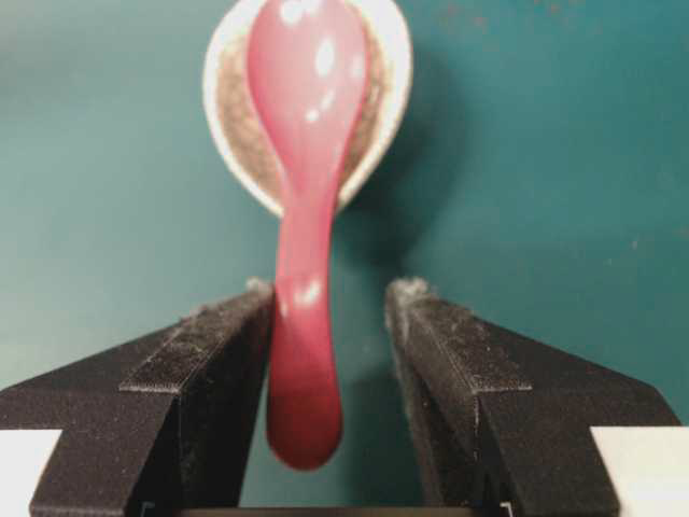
### Depth reading at point (138,144)?
A) 247 mm
B) 517 mm
A

### Estimate the depth separation of point (100,38) relative to point (533,259).
A) 129 mm
B) 78 mm
B

### How far does point (50,59) lie from the point of view of this shot?
A) 173 mm
B) 277 mm
C) 108 mm
B

